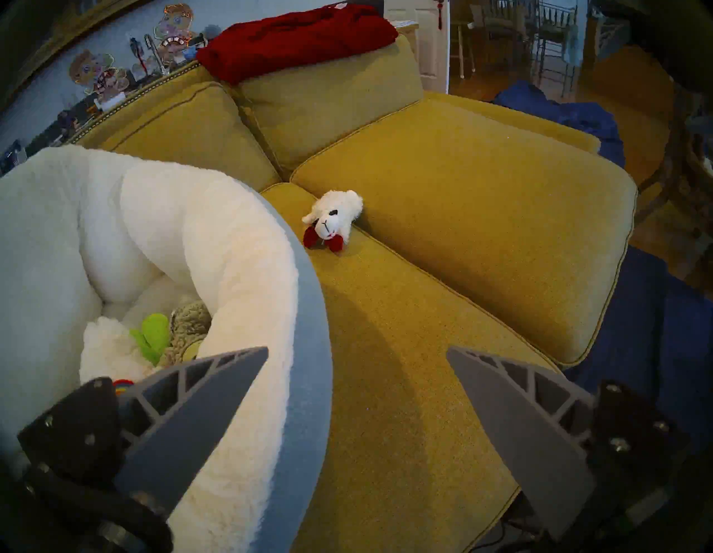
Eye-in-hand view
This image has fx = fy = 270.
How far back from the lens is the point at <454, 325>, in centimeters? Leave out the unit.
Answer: 35.5
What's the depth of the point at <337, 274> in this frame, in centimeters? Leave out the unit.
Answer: 42.0
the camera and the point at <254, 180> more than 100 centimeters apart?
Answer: No
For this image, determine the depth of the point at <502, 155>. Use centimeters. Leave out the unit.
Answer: 56.2
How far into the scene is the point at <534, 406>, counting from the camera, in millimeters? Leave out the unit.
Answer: 61
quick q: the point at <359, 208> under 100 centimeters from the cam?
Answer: Yes
